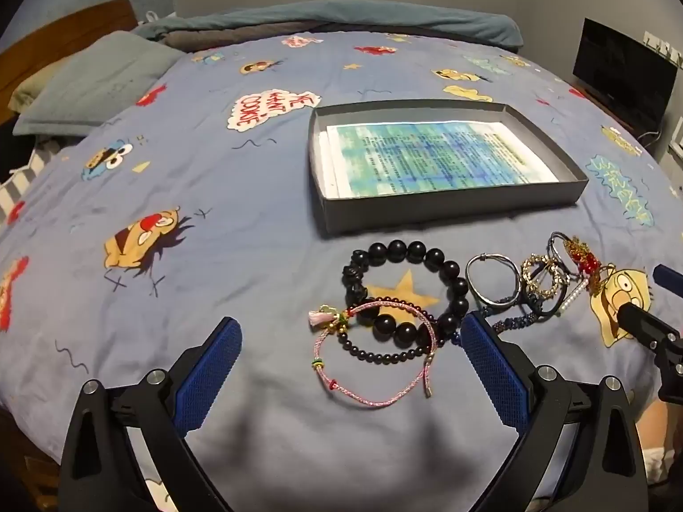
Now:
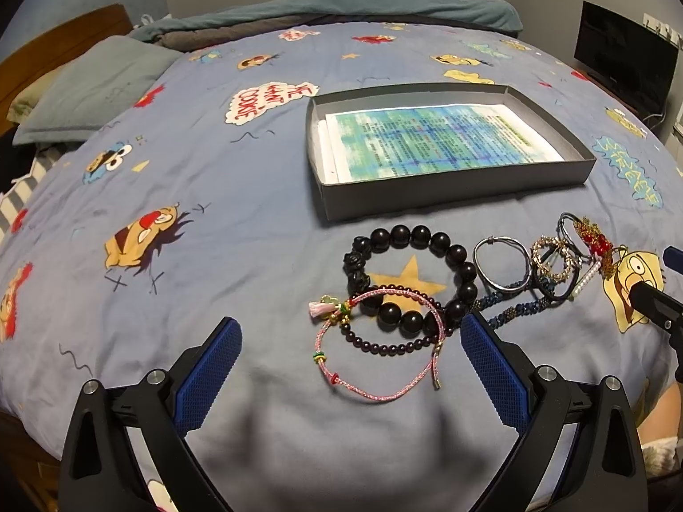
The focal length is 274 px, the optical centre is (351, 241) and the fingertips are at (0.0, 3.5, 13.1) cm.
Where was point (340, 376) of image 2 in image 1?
[337, 382]
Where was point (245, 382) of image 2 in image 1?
[244, 385]
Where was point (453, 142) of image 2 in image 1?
[450, 159]
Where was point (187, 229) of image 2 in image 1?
[188, 234]
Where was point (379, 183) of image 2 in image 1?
[378, 199]
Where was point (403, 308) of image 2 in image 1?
[398, 320]
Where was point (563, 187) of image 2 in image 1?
[555, 206]
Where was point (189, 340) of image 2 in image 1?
[189, 341]
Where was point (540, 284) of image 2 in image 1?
[529, 300]
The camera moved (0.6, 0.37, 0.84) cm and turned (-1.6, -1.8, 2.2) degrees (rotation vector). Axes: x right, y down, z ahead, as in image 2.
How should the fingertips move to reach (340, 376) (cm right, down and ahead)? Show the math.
Same point in image 1: (337, 382)
Lens distortion: too large to triangulate
Depth by eye ≈ 14.9 cm
Right of the camera ≈ -0.7 cm
Down from the camera ≈ 8.0 cm
From the fingertips = (right, down, depth) − fingertips = (-0.7, 8.0, 14.9) − (0.0, 3.5, 13.1) = (-0.7, 4.5, 1.8) cm
Between the fingers? no
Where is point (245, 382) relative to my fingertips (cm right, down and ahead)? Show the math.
Same point in image 1: (244, 385)
Lens distortion: significant, but it mostly cancels in the depth
Corrected for the turn = (244, 385) rotated by (1.6, 1.8, -2.2) degrees = (261, 378)
Disparity in x = 261 − 245 = 16 px
Pixels from centre = 261 − 351 = -90 px
Depth = (focal length × move right − pixels from centre × move ahead) ÷ disparity = (274 × 0.6 − (-90) × 0.84) ÷ 16 = (164.4 − (-75.6)) ÷ 16 = 240 ÷ 16 = 15.0 cm
Right of the camera ≈ -6.9 cm
Down from the camera ≈ 9.1 cm
From the fingertips = (right, down, depth) − fingertips = (-6.9, 9.1, 15.0) − (0.0, 3.5, 13.1) = (-6.9, 5.6, 1.9) cm
Between the fingers? no
